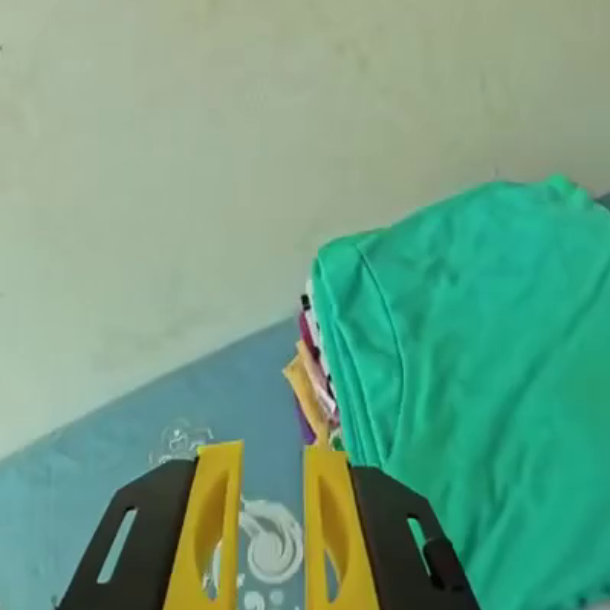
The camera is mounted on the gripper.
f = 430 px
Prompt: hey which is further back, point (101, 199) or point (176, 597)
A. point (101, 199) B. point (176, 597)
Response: A

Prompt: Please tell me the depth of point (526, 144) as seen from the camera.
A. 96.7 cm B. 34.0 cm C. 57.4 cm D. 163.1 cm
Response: C

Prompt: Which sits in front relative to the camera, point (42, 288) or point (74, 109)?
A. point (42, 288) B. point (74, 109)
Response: B

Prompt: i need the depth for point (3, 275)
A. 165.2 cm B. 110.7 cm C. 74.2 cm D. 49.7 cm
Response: D

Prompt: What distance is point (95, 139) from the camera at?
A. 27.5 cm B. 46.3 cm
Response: B

